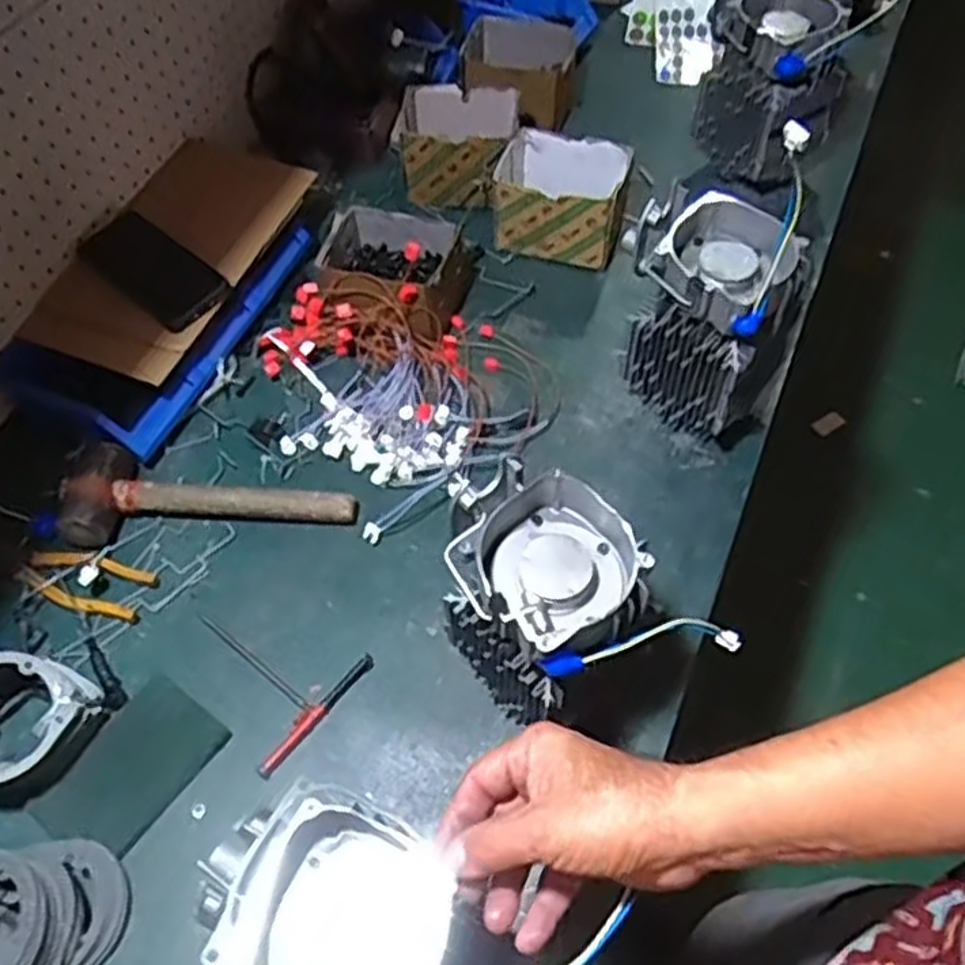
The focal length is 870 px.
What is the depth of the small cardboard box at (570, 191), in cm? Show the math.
Opposite edges: (492, 183), (624, 208)
True span: about 15.6 cm
Apparent span = sqrt((624 - 492)^2 + (208 - 183)^2) = 134 px
Depth = focal length * true span / apparent span = 870 * 15.6 / 134 = 101.3 cm
